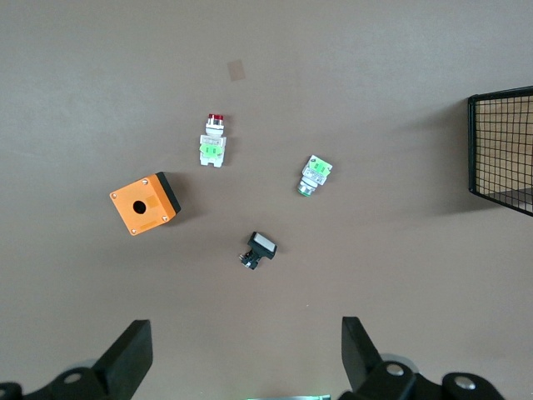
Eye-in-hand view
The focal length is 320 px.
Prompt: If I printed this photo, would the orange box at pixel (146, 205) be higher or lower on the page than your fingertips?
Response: higher

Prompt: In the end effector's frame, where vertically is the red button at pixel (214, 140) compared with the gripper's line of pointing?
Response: 13.2cm up

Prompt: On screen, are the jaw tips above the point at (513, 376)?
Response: yes

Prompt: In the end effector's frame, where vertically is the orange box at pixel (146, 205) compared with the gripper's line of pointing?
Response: 2.9cm up

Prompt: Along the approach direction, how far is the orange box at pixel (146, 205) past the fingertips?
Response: about 34.4cm

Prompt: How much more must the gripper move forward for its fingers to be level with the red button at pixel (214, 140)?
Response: about 36.4cm

